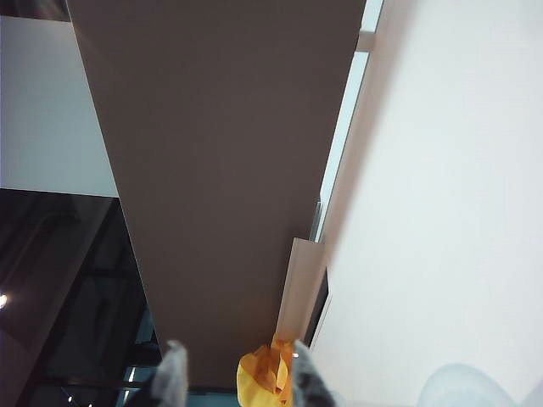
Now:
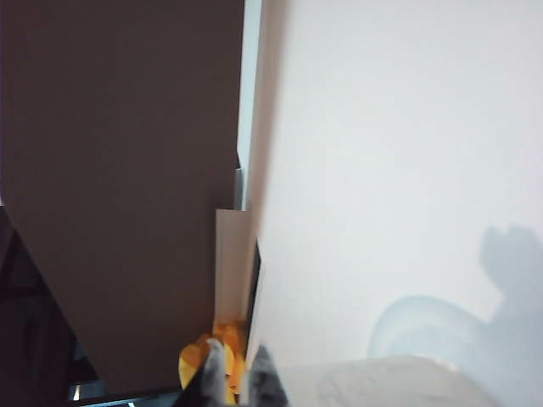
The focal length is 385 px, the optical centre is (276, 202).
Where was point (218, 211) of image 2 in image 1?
[295, 239]
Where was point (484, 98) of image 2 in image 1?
[532, 234]
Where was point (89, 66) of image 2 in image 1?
[211, 111]
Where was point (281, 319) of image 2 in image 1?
[341, 351]
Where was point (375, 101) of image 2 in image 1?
[451, 198]
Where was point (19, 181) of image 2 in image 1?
[139, 193]
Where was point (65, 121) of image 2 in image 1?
[184, 151]
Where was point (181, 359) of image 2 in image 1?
[240, 366]
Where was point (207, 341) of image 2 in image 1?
[265, 353]
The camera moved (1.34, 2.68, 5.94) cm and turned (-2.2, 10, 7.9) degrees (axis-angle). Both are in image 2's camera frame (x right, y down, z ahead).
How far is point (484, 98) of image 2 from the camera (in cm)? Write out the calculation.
Match in image 1: (532, 234)
Lens distortion: small
Corrected for the turn = (532, 234) rotated by (2.2, -10, -7.9) degrees = (445, 189)
Shift in y = 189 − 98 = 91 px
Pixels from centre = 189 − 202 = -13 px
Depth = (focal length × move down − pixels from centre × move ahead) / shift = (385 × 2.68 − (-13) × 5.94) / 91 = (1031.8 − (-77.22)) / 91 = 1109.02 / 91 = 12.2 cm
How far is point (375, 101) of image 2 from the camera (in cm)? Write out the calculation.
Match in image 1: (451, 198)
Lens distortion: small
Corrected for the turn = (451, 198) rotated by (2.2, -10, -7.9) degrees = (373, 166)
Shift in y = 166 − 101 = 65 px
Pixels from centre = 166 − 202 = -36 px
Depth = (focal length × move down − pixels from centre × move ahead) / shift = (385 × 2.68 − (-36) × 5.94) / 65 = (1031.8 − (-213.84)) / 65 = 1245.64 / 65 = 19.2 cm
